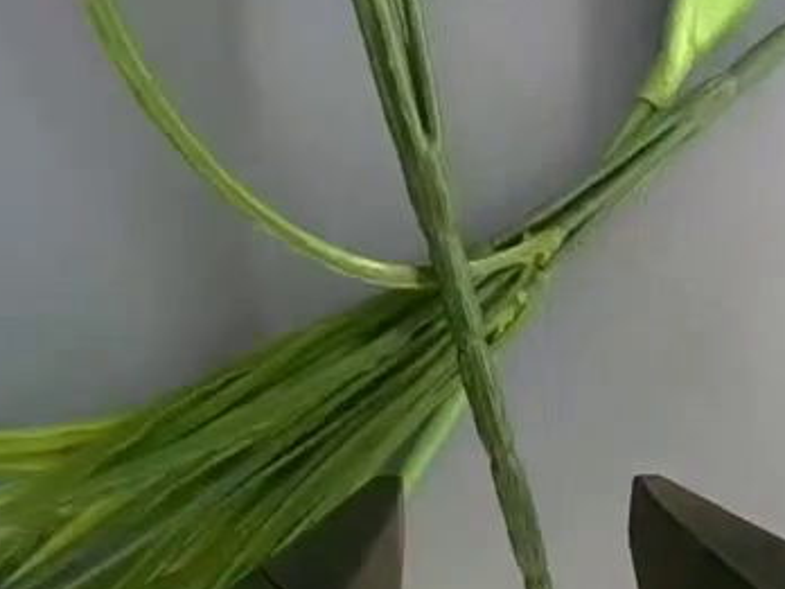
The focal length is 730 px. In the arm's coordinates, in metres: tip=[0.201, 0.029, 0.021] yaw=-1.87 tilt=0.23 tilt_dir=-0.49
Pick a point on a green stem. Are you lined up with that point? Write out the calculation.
Green stem: at (474, 375)
Where the gripper would land: (511, 458)
Error right in the image: about -0.007 m
Error up in the image: about 0.017 m
Image right, in the arm's axes = (cos(yaw), sin(yaw)) = (cos(-1.87), sin(-1.87)) = (-0.295, -0.956)
Image up, in the arm's axes = (-sin(yaw), cos(yaw)) = (0.956, -0.295)
Move = error right * image right + error up * image up = -0.007 * (-0.295, -0.956) + 0.017 * (0.956, -0.295) = (0.018, 0.002) m
Goal = tip + move = (0.201, 0.029) + (0.018, 0.002) = (0.219, 0.031) m
Distance to move = sqrt(0.018^2 + 0.002^2) = 0.018 m
Lined up (within 0.02 m)? 0.018 < 0.02, so yes
